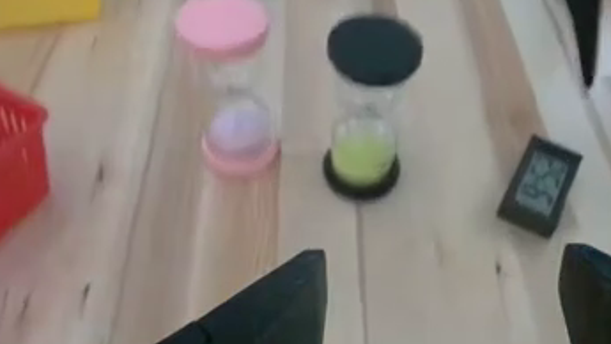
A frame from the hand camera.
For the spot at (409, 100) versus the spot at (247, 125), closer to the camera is the spot at (247, 125).
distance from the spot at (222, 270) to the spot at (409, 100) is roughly 17.1 cm
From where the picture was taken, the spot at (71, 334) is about 29.3 cm away.
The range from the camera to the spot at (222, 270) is 31.2 cm.
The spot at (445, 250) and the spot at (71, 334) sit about 19.2 cm from each other.
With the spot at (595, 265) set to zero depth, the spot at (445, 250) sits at 22.7 cm.
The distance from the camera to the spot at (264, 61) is 41.5 cm.
